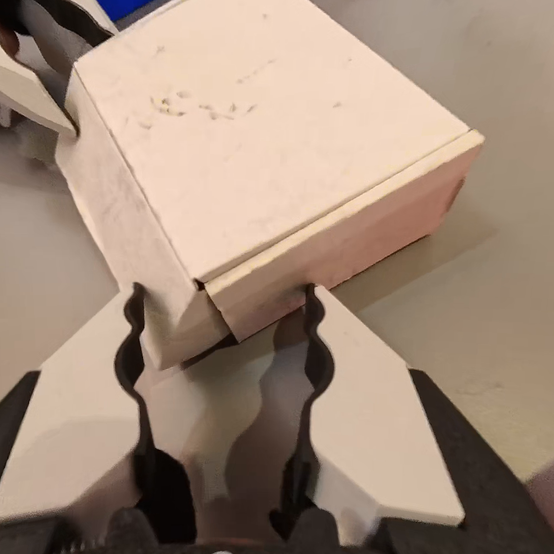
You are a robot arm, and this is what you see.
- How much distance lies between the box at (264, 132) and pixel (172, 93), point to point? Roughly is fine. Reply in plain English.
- Estimated: 0.05 meters.
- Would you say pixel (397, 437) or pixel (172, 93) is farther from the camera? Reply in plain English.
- Pixel (172, 93) is the farther one.
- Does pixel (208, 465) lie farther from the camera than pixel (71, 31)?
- Nope.
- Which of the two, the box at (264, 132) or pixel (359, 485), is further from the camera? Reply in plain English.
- the box at (264, 132)
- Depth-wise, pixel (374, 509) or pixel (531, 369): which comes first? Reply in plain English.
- The nearer one is pixel (374, 509).
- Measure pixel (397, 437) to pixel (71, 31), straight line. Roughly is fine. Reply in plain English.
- It comes to 0.26 meters.
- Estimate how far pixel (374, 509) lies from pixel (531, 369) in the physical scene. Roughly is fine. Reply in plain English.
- Roughly 0.12 meters in a straight line.
